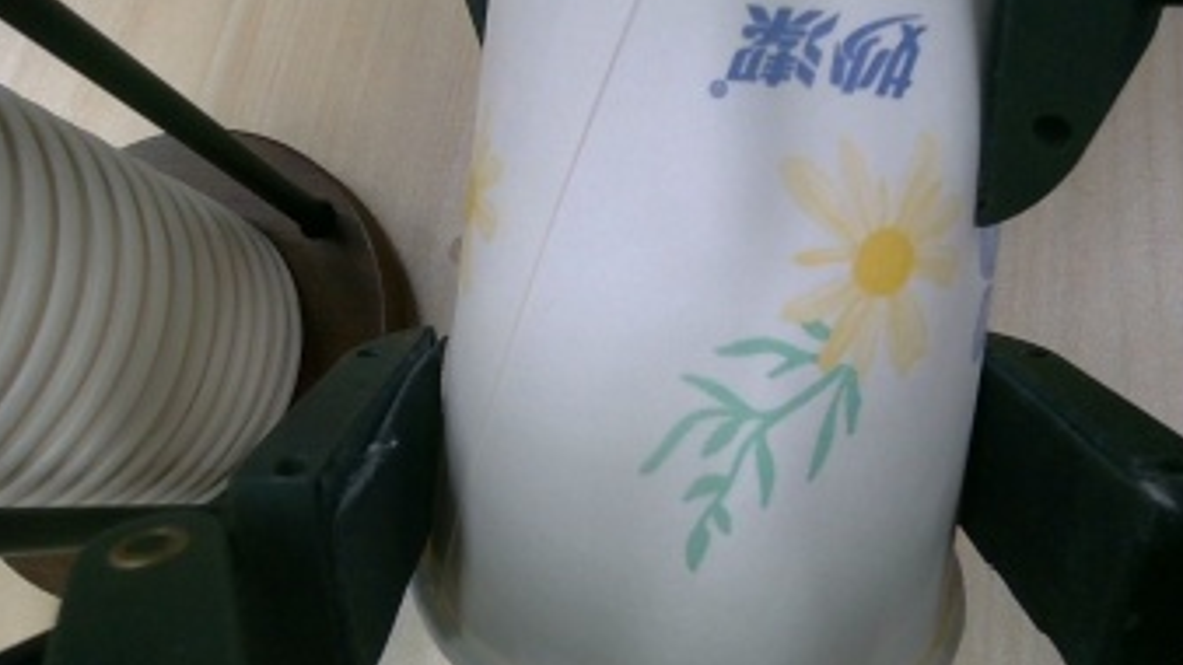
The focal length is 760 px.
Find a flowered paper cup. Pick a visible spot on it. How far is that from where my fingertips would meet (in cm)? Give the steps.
Where the fingertips would meet: at (684, 379), depth ≈ 11.4 cm
Flowered paper cup: at (687, 582), depth ≈ 6.0 cm
Forward = object depth − fingertip depth = 6.0 − 11.4 = -5.4 cm
Right of the fingertips ≈ -0.4 cm
Down from the fingertips ≈ 1.3 cm
Distance = √(forward² + right² + down²) = √((-5.4)² + (-0.4)² + 1.3²) = 5.6 cm
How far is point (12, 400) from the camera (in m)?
0.10
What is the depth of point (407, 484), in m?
0.07
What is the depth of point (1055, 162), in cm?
6.3
